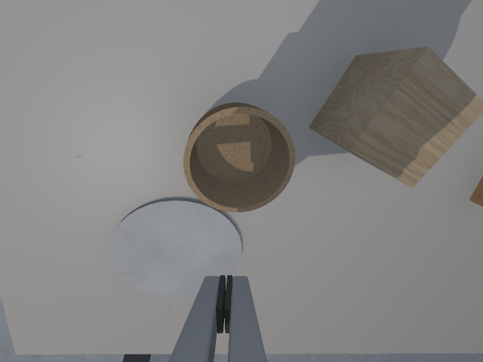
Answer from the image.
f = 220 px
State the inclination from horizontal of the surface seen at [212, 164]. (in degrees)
0
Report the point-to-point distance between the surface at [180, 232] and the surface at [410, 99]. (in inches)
6.4
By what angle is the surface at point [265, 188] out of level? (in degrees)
89
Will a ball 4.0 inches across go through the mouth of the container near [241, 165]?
no
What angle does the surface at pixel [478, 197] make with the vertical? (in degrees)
0
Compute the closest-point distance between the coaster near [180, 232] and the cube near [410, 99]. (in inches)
3.5
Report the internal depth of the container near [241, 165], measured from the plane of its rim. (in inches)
1.2
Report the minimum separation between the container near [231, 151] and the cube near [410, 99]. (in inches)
0.9
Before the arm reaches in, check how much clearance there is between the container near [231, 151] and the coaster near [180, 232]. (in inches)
0.8
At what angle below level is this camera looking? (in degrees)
63
